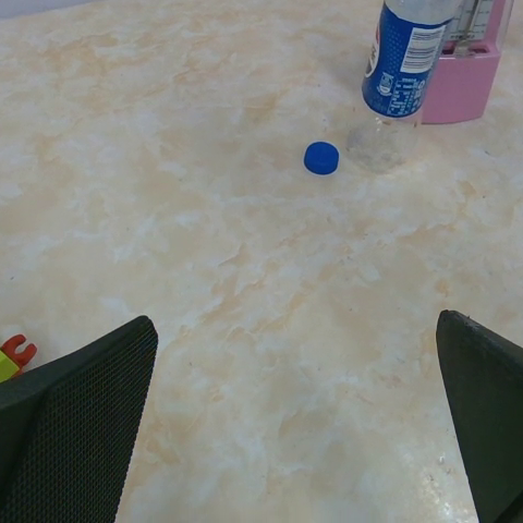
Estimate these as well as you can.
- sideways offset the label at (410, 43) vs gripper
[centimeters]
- 7.5cm right
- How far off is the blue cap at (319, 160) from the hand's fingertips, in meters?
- About 0.282m
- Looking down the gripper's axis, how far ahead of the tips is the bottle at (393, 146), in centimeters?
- About 24.7cm
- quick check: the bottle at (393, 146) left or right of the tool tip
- Right
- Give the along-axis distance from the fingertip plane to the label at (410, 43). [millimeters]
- About 233mm
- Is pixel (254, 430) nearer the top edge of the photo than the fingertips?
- No
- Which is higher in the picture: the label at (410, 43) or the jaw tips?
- The label at (410, 43)
